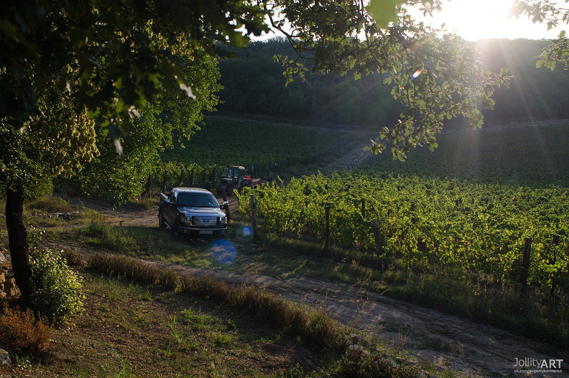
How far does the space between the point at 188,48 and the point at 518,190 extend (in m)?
28.2

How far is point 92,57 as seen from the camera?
3.17m

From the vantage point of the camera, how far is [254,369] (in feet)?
19.1

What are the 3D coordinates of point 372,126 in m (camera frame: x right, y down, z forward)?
(16.97, -12.03, 78.44)

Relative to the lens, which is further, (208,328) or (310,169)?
(310,169)

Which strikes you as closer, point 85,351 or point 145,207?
point 85,351

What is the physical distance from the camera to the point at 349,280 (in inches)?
424

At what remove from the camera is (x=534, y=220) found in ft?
48.9

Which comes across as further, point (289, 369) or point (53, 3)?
point (289, 369)

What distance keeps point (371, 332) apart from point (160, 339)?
380 cm

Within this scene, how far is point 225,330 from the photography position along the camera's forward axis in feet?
23.5

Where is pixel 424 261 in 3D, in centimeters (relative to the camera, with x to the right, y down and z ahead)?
(398, 208, 1159)

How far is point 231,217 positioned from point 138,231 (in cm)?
549

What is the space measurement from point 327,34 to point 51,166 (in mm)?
4420

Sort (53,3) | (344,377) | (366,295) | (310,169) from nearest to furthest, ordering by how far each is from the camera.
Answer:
(53,3)
(344,377)
(366,295)
(310,169)

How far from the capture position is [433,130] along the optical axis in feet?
18.3

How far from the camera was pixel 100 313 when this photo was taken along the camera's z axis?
724cm

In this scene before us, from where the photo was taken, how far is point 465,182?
110 feet

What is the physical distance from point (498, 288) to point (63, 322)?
914 centimetres

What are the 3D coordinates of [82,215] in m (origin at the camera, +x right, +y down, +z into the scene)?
(-8.38, 1.09, 16.84)

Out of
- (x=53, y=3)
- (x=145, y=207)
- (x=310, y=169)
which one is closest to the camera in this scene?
(x=53, y=3)

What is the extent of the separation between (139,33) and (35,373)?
165 inches

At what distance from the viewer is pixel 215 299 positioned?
866 centimetres
